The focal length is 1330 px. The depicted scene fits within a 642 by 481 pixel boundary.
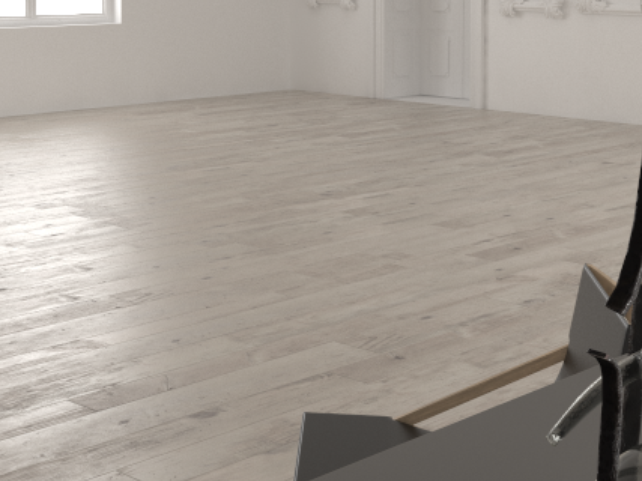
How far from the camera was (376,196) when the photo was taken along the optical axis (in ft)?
27.8

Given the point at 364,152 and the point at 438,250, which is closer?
the point at 438,250

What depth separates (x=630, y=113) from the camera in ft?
38.9

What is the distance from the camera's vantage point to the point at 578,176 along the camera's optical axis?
9086 millimetres

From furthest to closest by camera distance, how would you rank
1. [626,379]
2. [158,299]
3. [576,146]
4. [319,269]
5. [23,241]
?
[576,146] > [23,241] > [319,269] > [158,299] > [626,379]

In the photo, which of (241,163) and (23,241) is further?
(241,163)

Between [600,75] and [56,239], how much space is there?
6.30 meters

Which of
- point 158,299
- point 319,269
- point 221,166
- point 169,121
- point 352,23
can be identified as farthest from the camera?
point 352,23

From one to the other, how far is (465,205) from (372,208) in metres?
0.57

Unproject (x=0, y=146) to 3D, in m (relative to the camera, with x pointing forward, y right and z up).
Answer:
(10.85, -2.50, 0.76)

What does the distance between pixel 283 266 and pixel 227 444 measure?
2.37m

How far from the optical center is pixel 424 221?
7652 mm

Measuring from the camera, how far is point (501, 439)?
177cm

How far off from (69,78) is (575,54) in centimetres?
490

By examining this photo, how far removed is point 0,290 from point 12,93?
6.90m

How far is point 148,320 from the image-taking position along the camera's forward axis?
574cm

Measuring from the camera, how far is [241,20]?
14.6 meters

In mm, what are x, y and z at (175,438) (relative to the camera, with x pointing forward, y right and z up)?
(4389, -446, -607)

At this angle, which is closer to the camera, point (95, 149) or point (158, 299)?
point (158, 299)

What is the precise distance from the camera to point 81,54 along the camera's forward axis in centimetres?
1328

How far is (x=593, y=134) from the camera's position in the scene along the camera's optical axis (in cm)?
1120

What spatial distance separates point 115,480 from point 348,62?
35.2 ft

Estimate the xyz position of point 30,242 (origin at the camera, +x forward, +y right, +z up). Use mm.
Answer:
(7295, -1507, 6)
